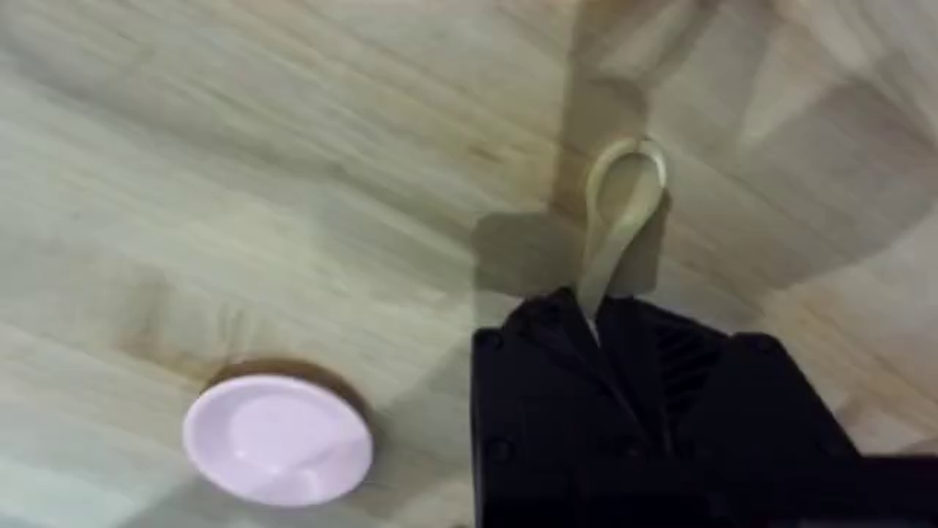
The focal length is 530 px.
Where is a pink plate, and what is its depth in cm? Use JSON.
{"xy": [279, 442], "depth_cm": 23.6}
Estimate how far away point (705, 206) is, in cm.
18.7
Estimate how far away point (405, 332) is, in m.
0.213
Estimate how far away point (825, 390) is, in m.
0.232
